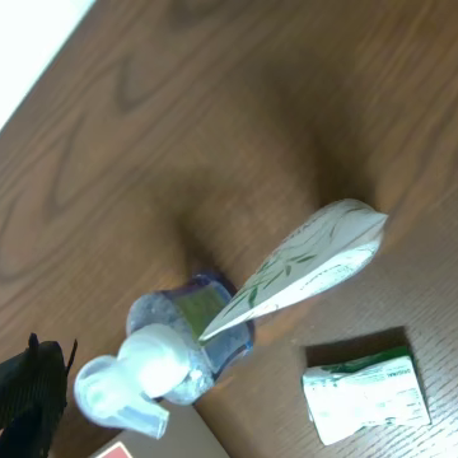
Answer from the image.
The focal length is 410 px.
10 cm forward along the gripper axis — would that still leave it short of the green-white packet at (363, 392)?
yes

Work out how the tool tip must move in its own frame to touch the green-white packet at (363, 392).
Go 6.8 cm right, 16.7 cm down and 15.5 cm forward.

